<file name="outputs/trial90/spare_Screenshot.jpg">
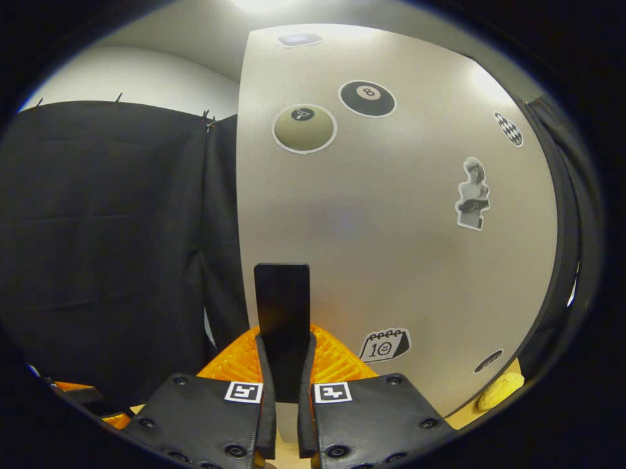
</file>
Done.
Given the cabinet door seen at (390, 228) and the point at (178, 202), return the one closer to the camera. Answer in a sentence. Between the cabinet door seen at (390, 228) and the point at (178, 202), the one that comes first in depth is the cabinet door seen at (390, 228).
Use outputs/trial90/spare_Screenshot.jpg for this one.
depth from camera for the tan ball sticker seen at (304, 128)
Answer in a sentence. The tan ball sticker seen at (304, 128) is at a depth of 15.1cm.
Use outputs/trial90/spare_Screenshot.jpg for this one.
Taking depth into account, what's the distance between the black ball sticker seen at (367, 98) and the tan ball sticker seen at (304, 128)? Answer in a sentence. Measured in 3D, the distance from the black ball sticker seen at (367, 98) to the tan ball sticker seen at (304, 128) is 6.9cm.
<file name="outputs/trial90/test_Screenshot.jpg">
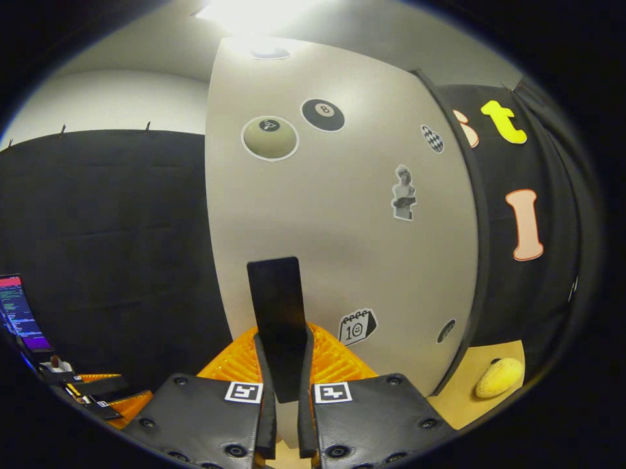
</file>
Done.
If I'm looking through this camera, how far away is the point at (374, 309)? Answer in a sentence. The distance between the lens and the point at (374, 309) is 13.4cm.
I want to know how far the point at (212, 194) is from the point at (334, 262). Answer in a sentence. distance from the point at (212, 194) to the point at (334, 262) is roughly 8.0cm
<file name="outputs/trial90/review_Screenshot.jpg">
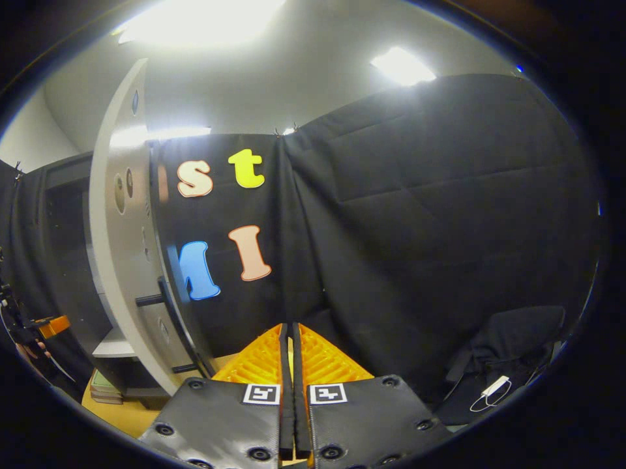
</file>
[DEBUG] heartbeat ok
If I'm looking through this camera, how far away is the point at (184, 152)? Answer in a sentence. The photo places the point at (184, 152) at a depth of 82.6cm.
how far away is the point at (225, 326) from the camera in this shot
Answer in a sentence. As far as I can tell, the point at (225, 326) is 81.7cm from the camera.
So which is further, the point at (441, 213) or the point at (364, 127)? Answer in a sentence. Of the point at (441, 213) and the point at (364, 127), the one with the larger depth is the point at (364, 127).
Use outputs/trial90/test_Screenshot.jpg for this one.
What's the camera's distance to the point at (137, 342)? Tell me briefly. The point at (137, 342) lies at roughly 59.7cm from the camera.
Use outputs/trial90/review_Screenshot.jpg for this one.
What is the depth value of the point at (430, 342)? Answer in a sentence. Relative to the camera, the point at (430, 342) sits at a depth of 65.6cm.
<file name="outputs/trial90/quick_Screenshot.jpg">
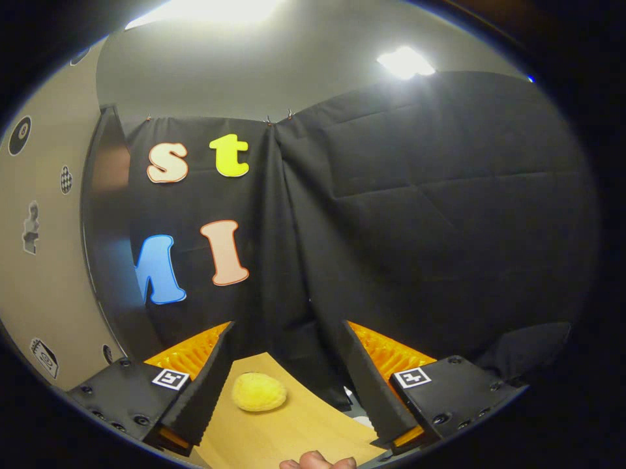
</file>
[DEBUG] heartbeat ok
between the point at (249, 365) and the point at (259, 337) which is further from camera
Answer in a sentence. In terms of distance to the camera, between the point at (249, 365) and the point at (259, 337) the larger belongs to the point at (259, 337).
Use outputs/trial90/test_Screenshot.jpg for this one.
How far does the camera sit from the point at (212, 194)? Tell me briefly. Measured from the camera, the point at (212, 194) is 9.4cm away.
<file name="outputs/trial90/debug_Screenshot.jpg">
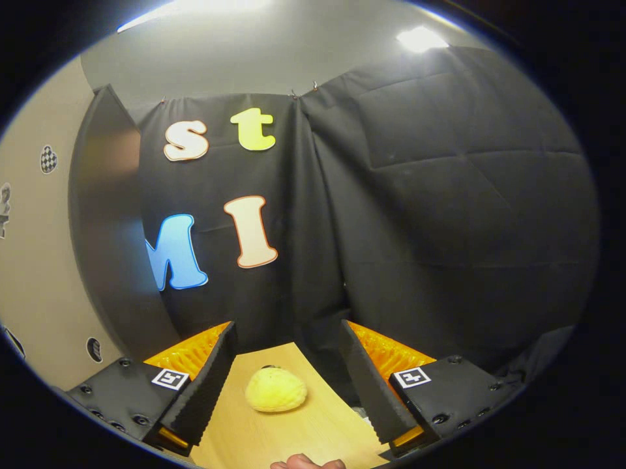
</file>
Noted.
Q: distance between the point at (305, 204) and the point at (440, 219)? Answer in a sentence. Between the point at (305, 204) and the point at (440, 219), the distance is 52.2cm.
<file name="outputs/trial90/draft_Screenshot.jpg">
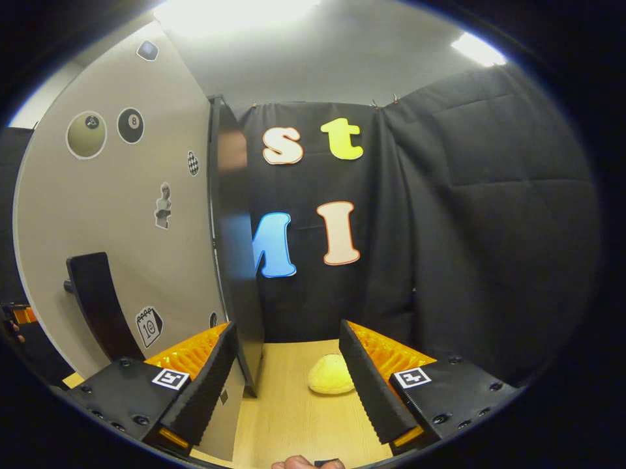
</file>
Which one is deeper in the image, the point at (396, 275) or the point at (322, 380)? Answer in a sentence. Of the point at (322, 380) and the point at (396, 275), the one farther from the camera is the point at (396, 275).
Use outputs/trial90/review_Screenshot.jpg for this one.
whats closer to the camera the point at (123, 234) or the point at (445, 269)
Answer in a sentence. Of the point at (123, 234) and the point at (445, 269), the camera is closer to the point at (123, 234).
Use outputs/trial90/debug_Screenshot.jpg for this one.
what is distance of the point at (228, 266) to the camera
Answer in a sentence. As far as I can tell, the point at (228, 266) is 70.9cm from the camera.
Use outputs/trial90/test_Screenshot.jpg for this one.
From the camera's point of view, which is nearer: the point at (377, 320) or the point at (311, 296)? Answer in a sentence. Of the point at (377, 320) and the point at (311, 296), the camera is closer to the point at (311, 296).
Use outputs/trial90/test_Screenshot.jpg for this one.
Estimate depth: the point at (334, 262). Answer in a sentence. As far as I can tell, the point at (334, 262) is 12.0cm from the camera.
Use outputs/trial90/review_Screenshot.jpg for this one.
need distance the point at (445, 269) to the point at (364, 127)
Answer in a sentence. The distance separating the point at (445, 269) and the point at (364, 127) is roughly 77.0cm.
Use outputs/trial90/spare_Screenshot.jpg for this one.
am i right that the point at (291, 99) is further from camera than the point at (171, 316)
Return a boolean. False
